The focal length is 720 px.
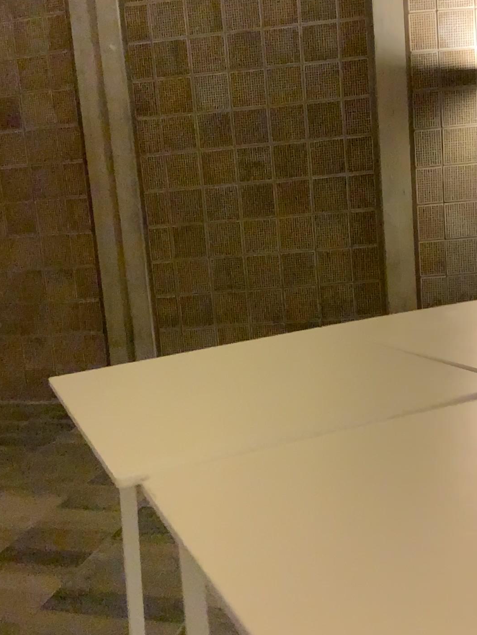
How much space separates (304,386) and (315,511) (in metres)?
0.44

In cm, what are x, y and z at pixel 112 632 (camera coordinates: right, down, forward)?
(-44, 111, 257)

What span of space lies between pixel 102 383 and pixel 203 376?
0.60 feet

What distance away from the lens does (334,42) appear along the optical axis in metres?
4.75

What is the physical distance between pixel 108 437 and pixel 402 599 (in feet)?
1.75

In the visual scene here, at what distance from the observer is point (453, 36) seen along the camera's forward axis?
4.79m

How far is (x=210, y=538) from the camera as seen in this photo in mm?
679

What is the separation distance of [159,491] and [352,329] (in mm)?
788

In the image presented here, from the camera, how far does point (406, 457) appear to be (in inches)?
32.8

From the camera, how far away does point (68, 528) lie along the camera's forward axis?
341 centimetres

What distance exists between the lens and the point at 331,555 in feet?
2.07

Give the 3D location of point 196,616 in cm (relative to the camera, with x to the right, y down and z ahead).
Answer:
(-7, 49, 120)

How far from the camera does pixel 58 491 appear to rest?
12.6ft

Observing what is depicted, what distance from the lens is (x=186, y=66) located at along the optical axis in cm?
491

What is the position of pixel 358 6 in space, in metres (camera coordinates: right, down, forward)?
(0.80, -2.07, 4.68)

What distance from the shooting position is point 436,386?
1.08 meters

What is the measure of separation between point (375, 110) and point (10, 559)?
350 cm
